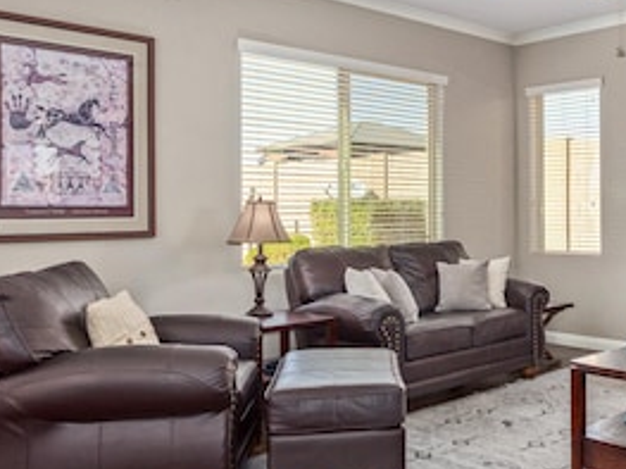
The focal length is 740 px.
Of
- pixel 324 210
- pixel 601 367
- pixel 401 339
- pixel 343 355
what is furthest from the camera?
pixel 324 210

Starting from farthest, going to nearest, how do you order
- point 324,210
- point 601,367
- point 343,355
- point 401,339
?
point 324,210, point 401,339, point 343,355, point 601,367

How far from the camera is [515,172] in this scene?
659 cm

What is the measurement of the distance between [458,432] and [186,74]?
8.84 ft

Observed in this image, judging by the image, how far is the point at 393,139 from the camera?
586 centimetres

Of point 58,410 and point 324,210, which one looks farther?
point 324,210

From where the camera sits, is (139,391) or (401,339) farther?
(401,339)

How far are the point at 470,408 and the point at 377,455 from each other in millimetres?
1585

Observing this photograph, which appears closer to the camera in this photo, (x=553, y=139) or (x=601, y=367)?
(x=601, y=367)

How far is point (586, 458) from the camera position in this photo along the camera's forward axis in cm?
282

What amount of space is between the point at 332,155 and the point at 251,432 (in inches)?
100

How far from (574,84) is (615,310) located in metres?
1.96

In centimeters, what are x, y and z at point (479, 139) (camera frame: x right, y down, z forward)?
(147, -84, 636)

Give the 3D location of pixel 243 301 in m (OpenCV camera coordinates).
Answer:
(-0.40, 0.43, 5.10)

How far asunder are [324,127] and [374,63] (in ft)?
2.24

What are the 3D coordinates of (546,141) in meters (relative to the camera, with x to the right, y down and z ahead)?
(2.08, -0.83, 6.36)

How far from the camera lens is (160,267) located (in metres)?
4.77

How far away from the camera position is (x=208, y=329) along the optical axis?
3.88 m

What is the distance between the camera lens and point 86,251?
4.52m

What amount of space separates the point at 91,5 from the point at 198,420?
2607mm

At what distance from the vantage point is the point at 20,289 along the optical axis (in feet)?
10.6

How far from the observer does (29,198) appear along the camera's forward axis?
4333mm

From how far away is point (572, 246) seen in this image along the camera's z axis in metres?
6.16
